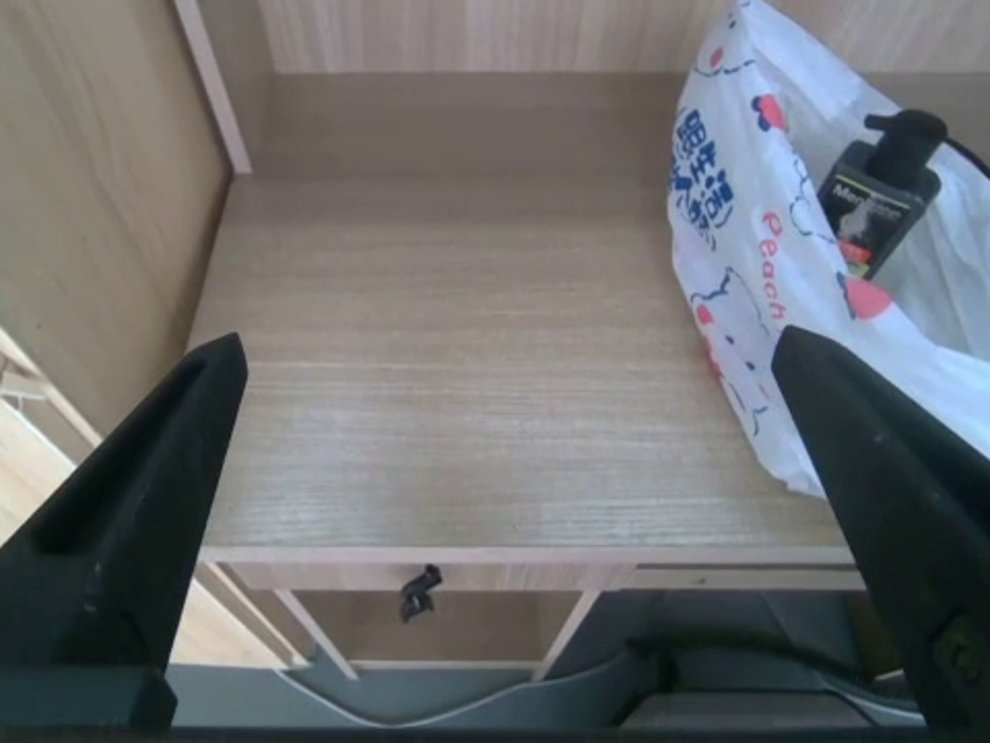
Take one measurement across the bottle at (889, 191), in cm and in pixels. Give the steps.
Real size ≈ 6.0 cm
Endpoints: (841, 158), (922, 214)
Size in pixels = √((922 − 841)² + (214 − 158)²) = 98 px
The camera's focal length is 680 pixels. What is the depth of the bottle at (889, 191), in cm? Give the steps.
Depth = focal length × real size / size in pixels = 680 × 6.0 / 98 = 41.6 cm
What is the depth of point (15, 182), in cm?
32.6
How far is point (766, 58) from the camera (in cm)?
48.2
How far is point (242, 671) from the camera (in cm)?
102.4
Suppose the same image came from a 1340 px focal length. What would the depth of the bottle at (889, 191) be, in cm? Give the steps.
Depth = focal length × real size / size in pixels = 1340 × 6.0 / 98 = 82.0 cm
